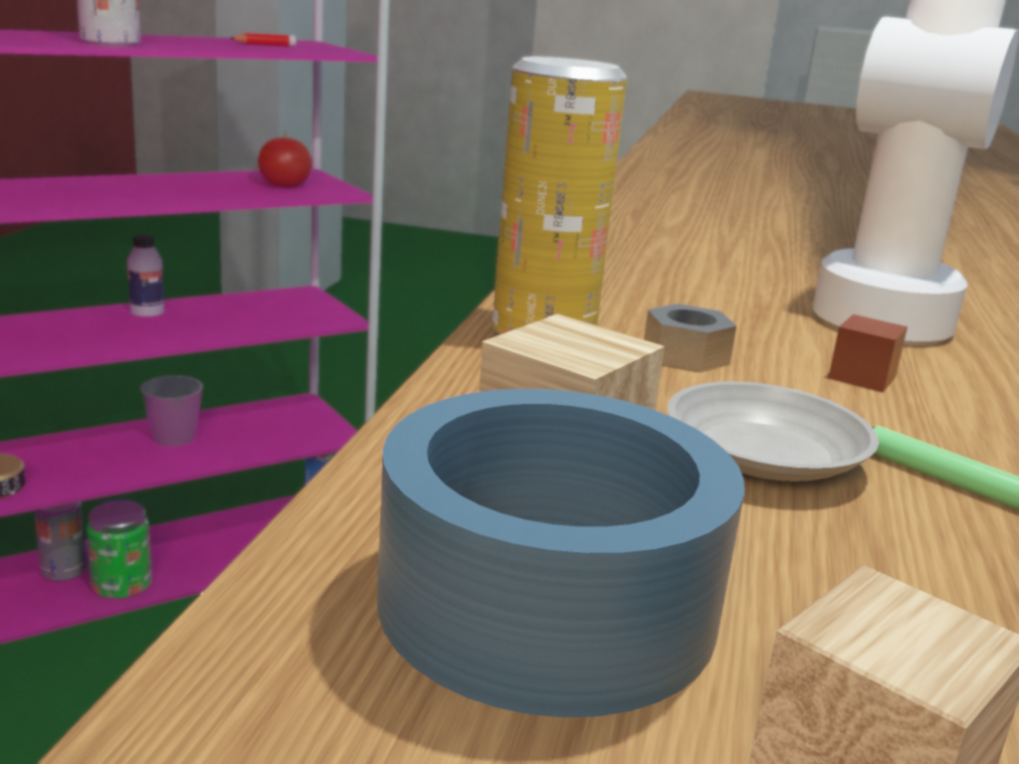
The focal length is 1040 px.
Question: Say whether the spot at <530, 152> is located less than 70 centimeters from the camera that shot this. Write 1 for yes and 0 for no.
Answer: 1

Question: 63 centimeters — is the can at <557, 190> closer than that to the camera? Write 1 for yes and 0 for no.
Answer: 1

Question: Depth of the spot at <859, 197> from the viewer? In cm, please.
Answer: 96.2 centimeters

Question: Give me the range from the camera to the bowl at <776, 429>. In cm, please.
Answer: 43.4 centimeters

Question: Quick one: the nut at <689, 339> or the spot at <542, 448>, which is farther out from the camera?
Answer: the nut at <689, 339>

